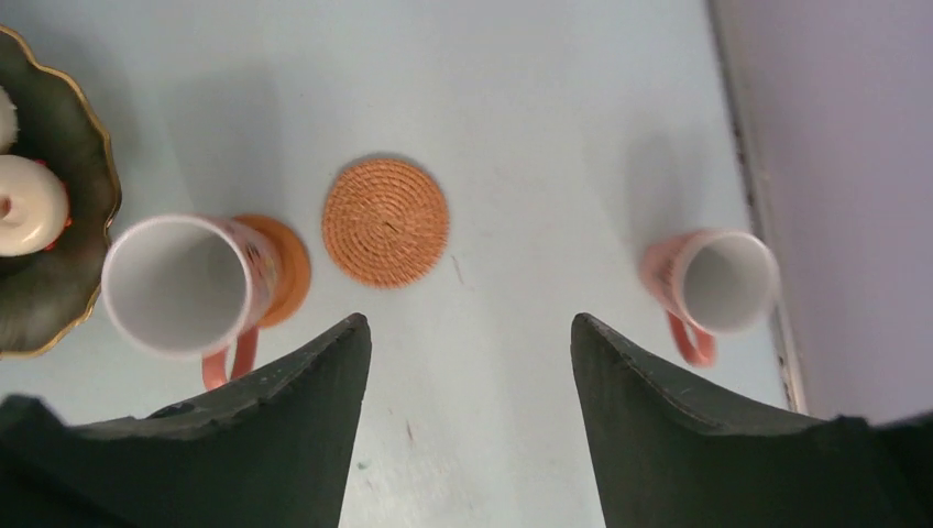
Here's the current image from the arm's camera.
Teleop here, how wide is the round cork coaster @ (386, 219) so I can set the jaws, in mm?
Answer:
99 millimetres
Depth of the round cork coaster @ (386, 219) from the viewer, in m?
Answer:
0.373 metres
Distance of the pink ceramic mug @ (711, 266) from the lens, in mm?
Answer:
343 millimetres
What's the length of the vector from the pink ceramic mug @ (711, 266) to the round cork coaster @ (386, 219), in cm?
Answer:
24.6 centimetres
